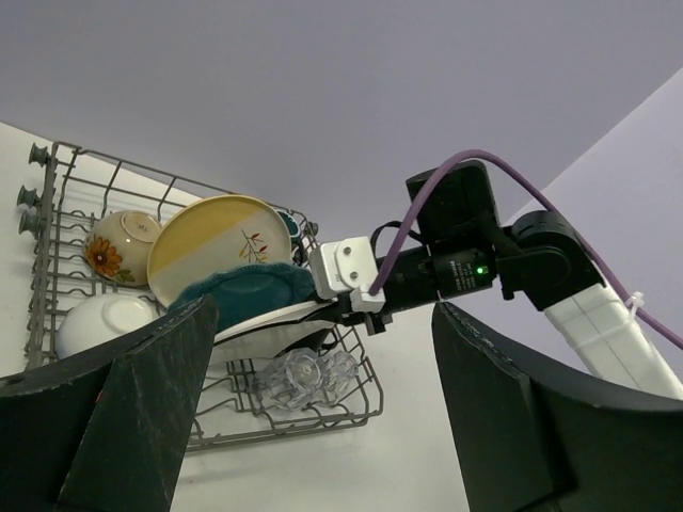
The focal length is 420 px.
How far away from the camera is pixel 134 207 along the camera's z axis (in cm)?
70.7

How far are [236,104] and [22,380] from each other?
0.709 meters

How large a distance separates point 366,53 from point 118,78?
0.398 meters

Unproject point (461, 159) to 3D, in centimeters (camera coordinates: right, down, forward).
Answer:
(10.5, -8.6, 36.0)

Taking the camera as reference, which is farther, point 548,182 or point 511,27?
point 548,182

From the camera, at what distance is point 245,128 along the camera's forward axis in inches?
29.54

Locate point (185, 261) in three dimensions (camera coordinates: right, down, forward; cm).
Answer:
(-21.3, 0.4, 57.4)

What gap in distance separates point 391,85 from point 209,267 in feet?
1.490

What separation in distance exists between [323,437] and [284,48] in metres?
0.614

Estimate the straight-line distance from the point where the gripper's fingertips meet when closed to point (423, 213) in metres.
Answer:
0.242

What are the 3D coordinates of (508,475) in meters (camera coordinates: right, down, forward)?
(0.034, 0.044, 0.083)

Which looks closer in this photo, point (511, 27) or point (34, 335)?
point (34, 335)

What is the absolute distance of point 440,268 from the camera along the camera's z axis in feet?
1.227

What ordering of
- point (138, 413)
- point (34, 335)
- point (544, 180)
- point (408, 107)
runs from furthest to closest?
point (544, 180), point (408, 107), point (34, 335), point (138, 413)

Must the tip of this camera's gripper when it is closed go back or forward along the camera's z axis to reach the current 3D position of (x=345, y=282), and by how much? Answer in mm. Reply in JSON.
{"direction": "forward", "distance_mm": 171}

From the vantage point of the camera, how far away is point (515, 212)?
108.9cm

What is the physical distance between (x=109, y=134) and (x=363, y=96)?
0.445 m

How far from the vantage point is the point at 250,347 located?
1.491 ft

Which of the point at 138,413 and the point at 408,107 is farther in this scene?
the point at 408,107

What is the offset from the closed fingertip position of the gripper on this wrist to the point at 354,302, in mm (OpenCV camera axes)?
(18, 17, 180)

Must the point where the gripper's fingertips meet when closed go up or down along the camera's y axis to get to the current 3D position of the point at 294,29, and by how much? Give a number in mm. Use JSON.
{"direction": "up", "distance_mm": 376}

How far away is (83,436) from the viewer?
74 millimetres

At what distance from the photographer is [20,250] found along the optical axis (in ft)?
1.758

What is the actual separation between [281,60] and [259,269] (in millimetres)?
379

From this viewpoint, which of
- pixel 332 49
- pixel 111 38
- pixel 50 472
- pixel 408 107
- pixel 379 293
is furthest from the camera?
pixel 408 107

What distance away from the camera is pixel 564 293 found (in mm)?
358

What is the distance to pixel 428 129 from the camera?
2.751 ft
